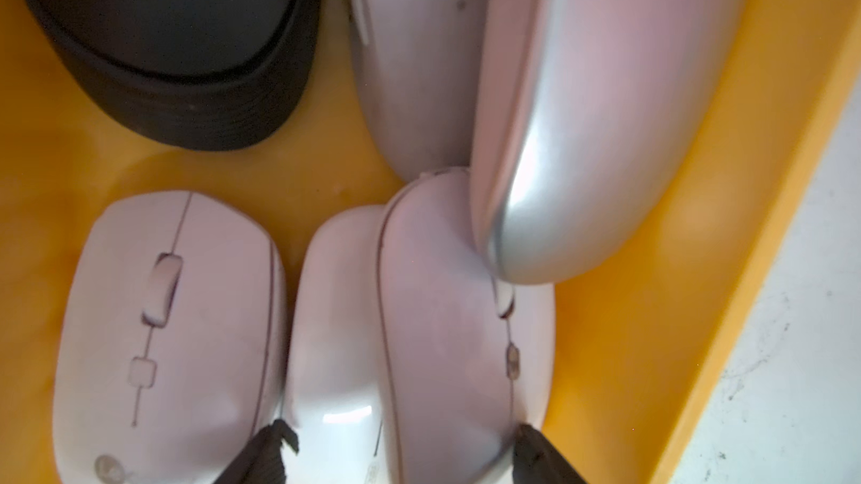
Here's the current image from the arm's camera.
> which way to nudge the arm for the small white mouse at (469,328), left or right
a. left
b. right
b
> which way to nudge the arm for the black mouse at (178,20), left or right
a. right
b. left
b
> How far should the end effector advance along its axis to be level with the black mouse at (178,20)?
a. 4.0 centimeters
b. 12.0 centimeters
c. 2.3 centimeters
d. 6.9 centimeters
c
